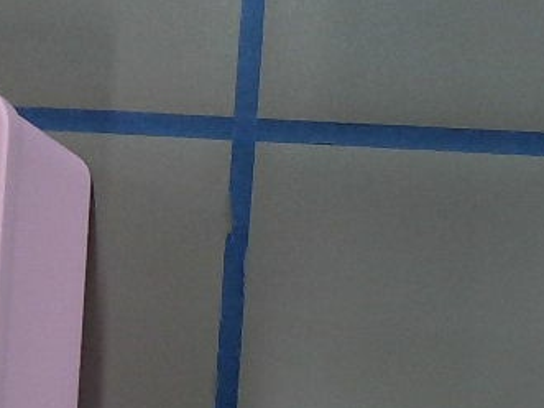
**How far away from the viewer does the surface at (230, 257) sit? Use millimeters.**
332 mm

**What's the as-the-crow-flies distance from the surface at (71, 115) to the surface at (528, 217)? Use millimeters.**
204 mm

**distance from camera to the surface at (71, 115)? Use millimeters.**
342 mm

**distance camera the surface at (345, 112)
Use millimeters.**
332 mm

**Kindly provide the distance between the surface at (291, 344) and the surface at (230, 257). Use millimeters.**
46 mm

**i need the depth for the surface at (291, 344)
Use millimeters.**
327 mm

